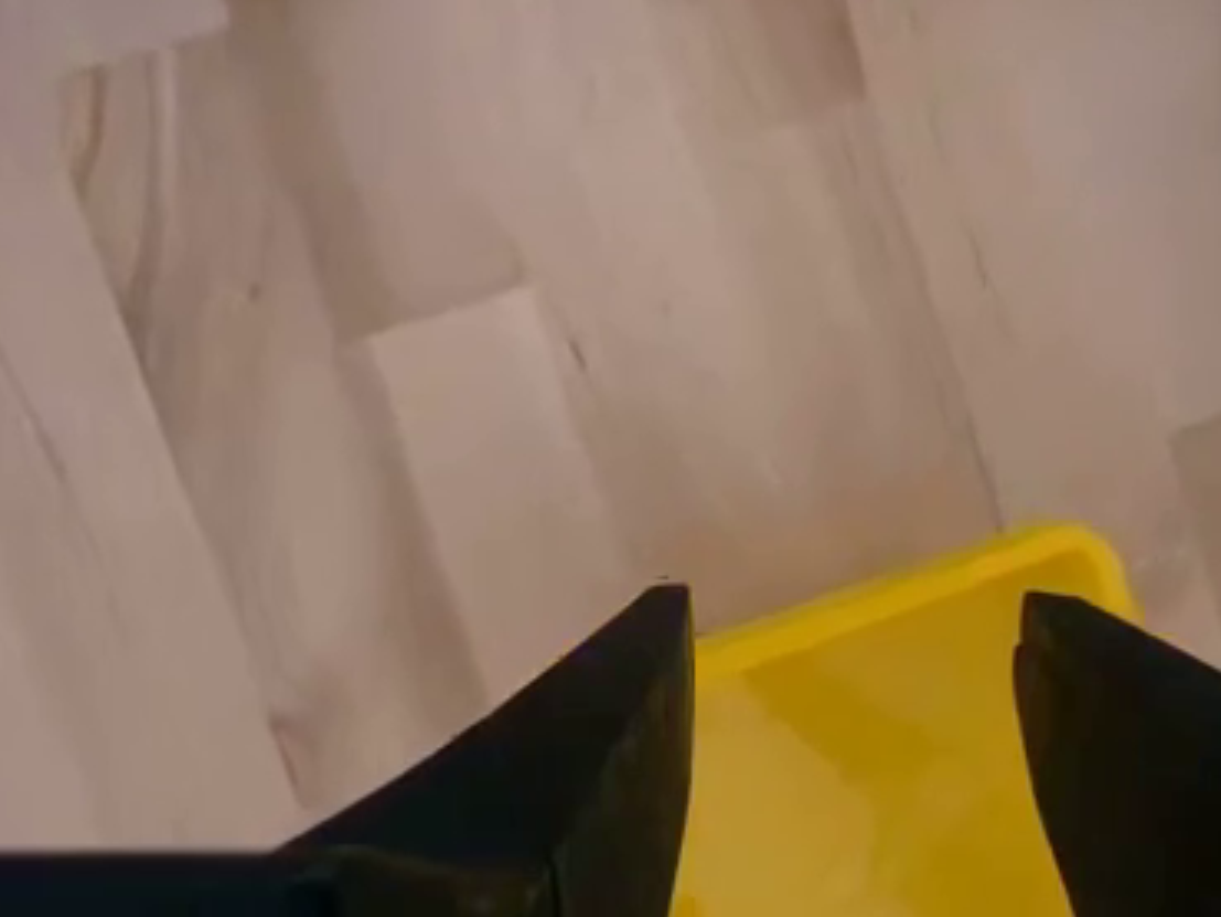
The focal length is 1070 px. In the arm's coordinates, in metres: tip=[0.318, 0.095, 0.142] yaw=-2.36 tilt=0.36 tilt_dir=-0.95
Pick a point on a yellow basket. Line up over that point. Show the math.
Yellow basket: pixel (875, 782)
Spot straight below the gripper: (773, 516)
Offset right in the image ≈ 0.026 m
Offset up in the image ≈ -0.066 m
Image right, in the arm's axes = (cos(yaw), sin(yaw)) = (cos(-2.36), sin(-2.36)) = (-0.710, -0.704)
Image up, in the arm's axes = (-sin(yaw), cos(yaw)) = (0.704, -0.710)
Move = offset right · image right + offset up · image up = 0.026 · (-0.710, -0.704) + (-0.066) · (0.704, -0.710) = (-0.065, 0.029) m
Goal = tip + move = (0.318, 0.095) + (-0.065, 0.029) = (0.253, 0.124) m
Length of the move = √((-0.065)² + 0.029²) = 0.071 m
Lined up before moving (within 0.02 m)? 0.071 ≥ 0.02, so no
